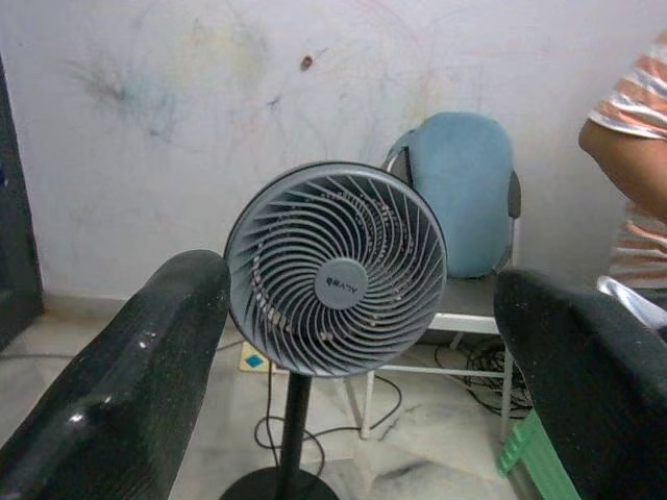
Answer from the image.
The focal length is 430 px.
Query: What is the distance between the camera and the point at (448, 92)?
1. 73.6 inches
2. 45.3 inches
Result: 2
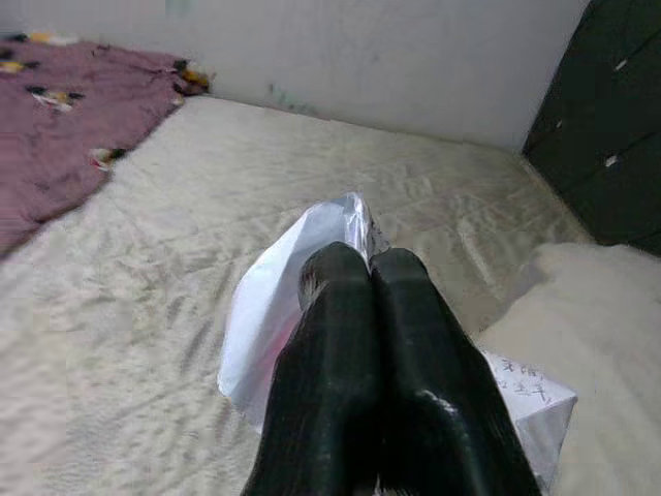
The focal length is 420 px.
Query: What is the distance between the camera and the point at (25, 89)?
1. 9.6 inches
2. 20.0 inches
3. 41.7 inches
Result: 3
